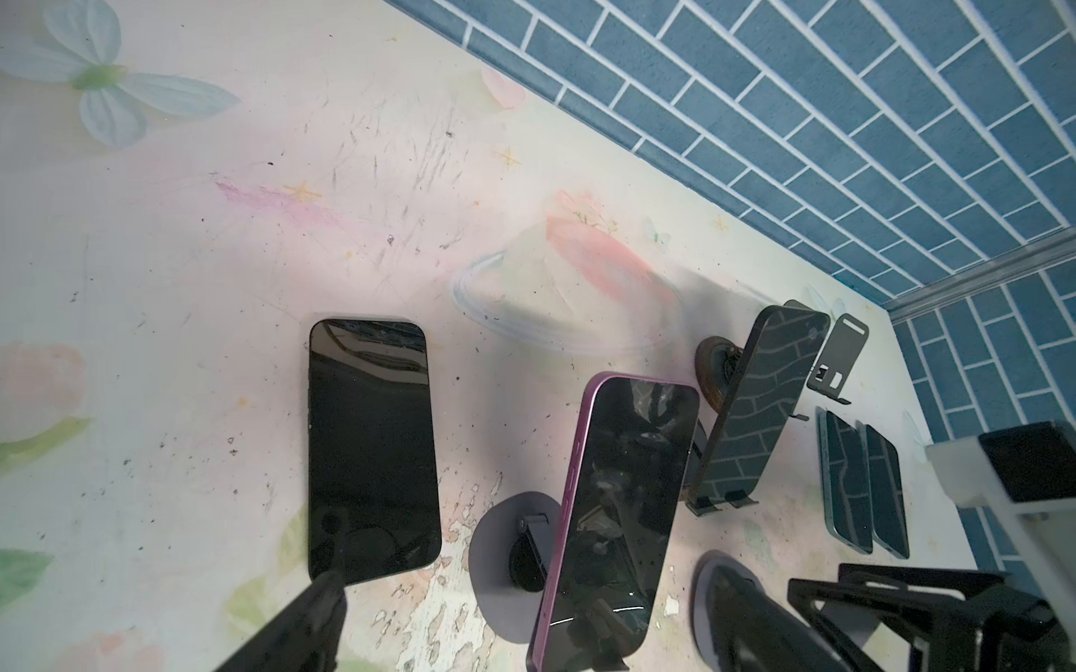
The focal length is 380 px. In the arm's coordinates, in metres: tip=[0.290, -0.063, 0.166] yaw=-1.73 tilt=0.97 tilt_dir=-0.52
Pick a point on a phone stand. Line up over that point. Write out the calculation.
Phone stand: pixel (510, 551)
Spot straight below the gripper: (398, 565)
Gap right in the picture ≈ 0.074 m
Gap up in the picture ≈ 0.006 m
Picture right, in the arm's axes = (cos(yaw), sin(yaw)) = (cos(-1.73), sin(-1.73)) = (-0.159, -0.987)
Picture up, in the arm's axes = (-sin(yaw), cos(yaw)) = (0.987, -0.159)
Move = gap right × picture right + gap up × picture up = 0.074 × (-0.159, -0.987) + 0.006 × (0.987, -0.159) = (-0.006, -0.074) m
Goal = tip + move = (0.290, -0.063) + (-0.006, -0.074) = (0.284, -0.137) m
Distance to move = √((-0.006)² + (-0.074)²) = 0.074 m
Lined up to begin with (within 0.02 m)? 0.074 ≥ 0.02, so no
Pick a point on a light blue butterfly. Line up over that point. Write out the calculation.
Light blue butterfly: pixel (84, 22)
Spot straight below the gripper: (398, 565)
Gap right in the picture ≈ -0.237 m
Gap up in the picture ≈ 0.306 m
Picture right, in the arm's axes = (cos(yaw), sin(yaw)) = (cos(-1.73), sin(-1.73)) = (-0.159, -0.987)
Picture up, in the arm's axes = (-sin(yaw), cos(yaw)) = (0.987, -0.159)
Move = gap right × picture right + gap up × picture up = -0.237 × (-0.159, -0.987) + 0.306 × (0.987, -0.159) = (0.340, 0.185) m
Goal = tip + move = (0.290, -0.063) + (0.340, 0.185) = (0.630, 0.122) m
Distance to move = √(0.340² + 0.185²) = 0.387 m
Lined up to begin with (within 0.02 m)? 0.387 ≥ 0.02, so no
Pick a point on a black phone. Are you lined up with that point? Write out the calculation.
Black phone: pixel (375, 509)
Spot straight below the gripper: (398, 565)
Gap right in the picture ≈ -0.017 m
Gap up in the picture ≈ 0.028 m
Picture right, in the arm's axes = (cos(yaw), sin(yaw)) = (cos(-1.73), sin(-1.73)) = (-0.159, -0.987)
Picture up, in the arm's axes = (-sin(yaw), cos(yaw)) = (0.987, -0.159)
Move = gap right × picture right + gap up × picture up = -0.017 × (-0.159, -0.987) + 0.028 × (0.987, -0.159) = (0.030, 0.012) m
Goal = tip + move = (0.290, -0.063) + (0.030, 0.012) = (0.320, -0.051) m
Distance to move = √(0.030² + 0.012²) = 0.032 m
Lined up (within 0.02 m)? 0.032 ≥ 0.02, so no
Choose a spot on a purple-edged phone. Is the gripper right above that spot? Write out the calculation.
Purple-edged phone: pixel (636, 414)
Spot straight below the gripper: (398, 565)
Gap right in the picture ≈ 0.078 m
Gap up in the picture ≈ 0.061 m
Picture right, in the arm's axes = (cos(yaw), sin(yaw)) = (cos(-1.73), sin(-1.73)) = (-0.159, -0.987)
Picture up, in the arm's axes = (-sin(yaw), cos(yaw)) = (0.987, -0.159)
Move = gap right × picture right + gap up × picture up = 0.078 × (-0.159, -0.987) + 0.061 × (0.987, -0.159) = (0.048, -0.087) m
Goal = tip + move = (0.290, -0.063) + (0.048, -0.087) = (0.338, -0.150) m
Distance to move = √(0.048² + (-0.087)²) = 0.099 m
Lined up (within 0.02 m)? 0.099 ≥ 0.02, so no
